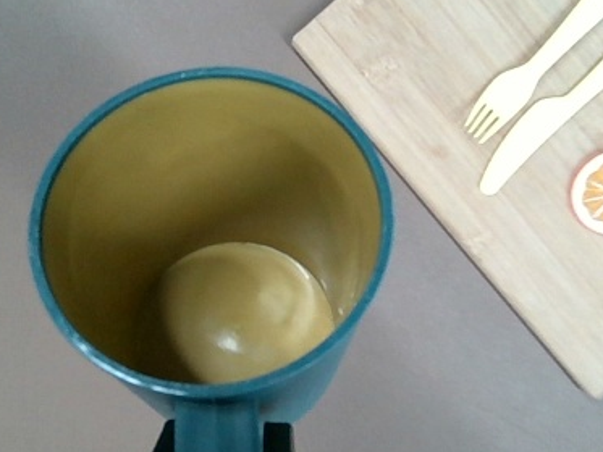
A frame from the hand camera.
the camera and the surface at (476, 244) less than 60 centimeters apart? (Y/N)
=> Y.
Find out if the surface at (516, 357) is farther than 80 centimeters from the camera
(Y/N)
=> N.
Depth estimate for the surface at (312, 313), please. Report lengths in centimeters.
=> 22.4 centimeters.
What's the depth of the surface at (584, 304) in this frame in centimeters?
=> 44.5 centimeters.
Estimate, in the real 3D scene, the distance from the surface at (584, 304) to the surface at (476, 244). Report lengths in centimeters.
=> 8.9 centimeters.
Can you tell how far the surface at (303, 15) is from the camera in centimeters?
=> 42.9 centimeters.
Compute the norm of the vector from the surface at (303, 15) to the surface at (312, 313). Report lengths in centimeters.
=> 26.9 centimeters.
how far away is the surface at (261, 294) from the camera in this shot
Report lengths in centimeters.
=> 23.1 centimeters.
